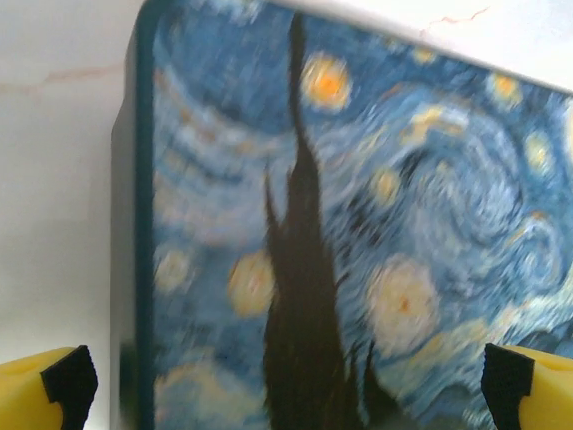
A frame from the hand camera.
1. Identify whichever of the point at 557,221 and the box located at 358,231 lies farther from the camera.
The more distant is the point at 557,221.
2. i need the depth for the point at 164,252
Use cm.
Roughly 7.1 cm from the viewpoint.
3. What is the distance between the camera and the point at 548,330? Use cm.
Its depth is about 12.8 cm.
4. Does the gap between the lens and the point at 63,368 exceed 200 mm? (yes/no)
no
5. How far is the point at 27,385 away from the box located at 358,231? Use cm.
Estimated: 7.4 cm.
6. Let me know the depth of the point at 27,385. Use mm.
Around 71 mm.
